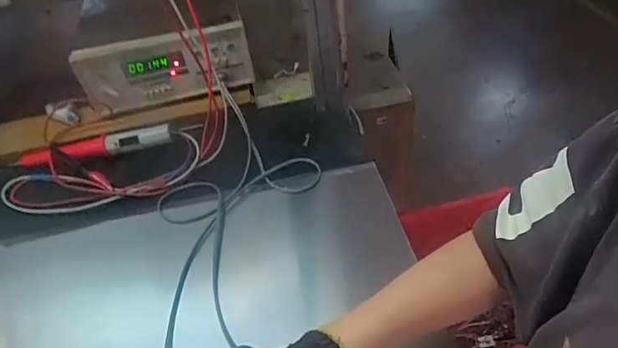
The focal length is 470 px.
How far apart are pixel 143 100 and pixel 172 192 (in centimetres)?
20.2

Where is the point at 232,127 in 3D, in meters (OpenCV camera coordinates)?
(-0.136, -0.082, 0.844)

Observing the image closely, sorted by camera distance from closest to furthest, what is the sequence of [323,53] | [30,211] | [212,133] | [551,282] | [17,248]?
[551,282]
[17,248]
[30,211]
[212,133]
[323,53]

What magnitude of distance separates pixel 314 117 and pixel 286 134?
0.231 feet

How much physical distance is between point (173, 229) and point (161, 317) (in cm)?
16.6

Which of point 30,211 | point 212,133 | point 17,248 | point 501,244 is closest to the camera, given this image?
point 501,244

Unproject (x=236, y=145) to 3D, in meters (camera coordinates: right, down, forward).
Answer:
(-0.132, -0.051, 0.866)

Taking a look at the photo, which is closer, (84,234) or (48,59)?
(84,234)

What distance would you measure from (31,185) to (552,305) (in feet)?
2.500

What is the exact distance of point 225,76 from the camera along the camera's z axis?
0.868 meters

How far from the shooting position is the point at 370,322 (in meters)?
0.435

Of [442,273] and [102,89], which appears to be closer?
[442,273]

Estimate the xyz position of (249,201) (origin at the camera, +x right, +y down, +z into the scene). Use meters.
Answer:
(-0.093, 0.043, 0.742)

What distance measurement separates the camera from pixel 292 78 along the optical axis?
0.964 metres

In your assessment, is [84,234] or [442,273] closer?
[442,273]

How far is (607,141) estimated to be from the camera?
1.037ft

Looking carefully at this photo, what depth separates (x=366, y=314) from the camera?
435mm

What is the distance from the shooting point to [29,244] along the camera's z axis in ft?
2.241

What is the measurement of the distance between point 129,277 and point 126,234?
73 mm

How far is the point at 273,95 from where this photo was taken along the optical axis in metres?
0.908

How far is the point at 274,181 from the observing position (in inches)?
28.50

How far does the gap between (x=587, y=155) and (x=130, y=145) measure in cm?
68.1

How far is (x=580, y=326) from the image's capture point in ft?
0.935
